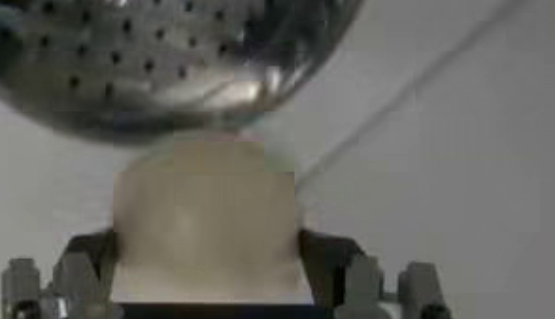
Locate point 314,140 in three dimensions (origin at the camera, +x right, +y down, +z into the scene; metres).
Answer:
(0.036, -0.021, 0.663)

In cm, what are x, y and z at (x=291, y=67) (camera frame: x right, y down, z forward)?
(0.8, -6.2, 41.4)

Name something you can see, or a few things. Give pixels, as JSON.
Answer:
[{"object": "bun", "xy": [202, 212]}]

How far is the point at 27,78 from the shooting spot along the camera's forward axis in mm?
364

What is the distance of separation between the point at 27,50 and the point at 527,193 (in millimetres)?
458

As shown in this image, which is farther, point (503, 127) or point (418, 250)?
point (503, 127)

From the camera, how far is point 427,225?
614mm

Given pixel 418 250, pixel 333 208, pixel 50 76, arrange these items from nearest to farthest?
pixel 50 76
pixel 418 250
pixel 333 208

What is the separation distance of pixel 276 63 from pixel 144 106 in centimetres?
9.4

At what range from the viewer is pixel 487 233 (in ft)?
1.91

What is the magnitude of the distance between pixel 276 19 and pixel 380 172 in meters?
0.31

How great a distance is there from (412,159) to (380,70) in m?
0.11

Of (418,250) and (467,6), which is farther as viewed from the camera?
(467,6)

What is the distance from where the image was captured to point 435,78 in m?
0.71

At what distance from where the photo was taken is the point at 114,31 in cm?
39.5

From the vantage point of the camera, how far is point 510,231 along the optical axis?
575 mm

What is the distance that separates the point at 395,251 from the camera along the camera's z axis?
597 millimetres

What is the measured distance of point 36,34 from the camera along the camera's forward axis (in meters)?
0.37
